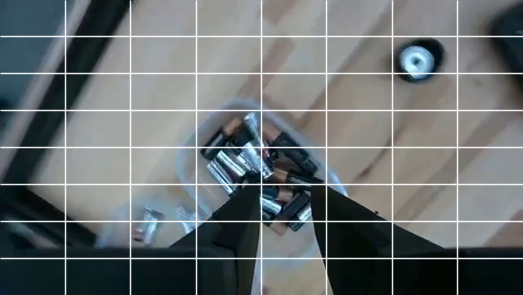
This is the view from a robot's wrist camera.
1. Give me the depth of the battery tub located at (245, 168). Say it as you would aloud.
twenty-six centimetres
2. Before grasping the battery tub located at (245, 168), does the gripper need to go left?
yes
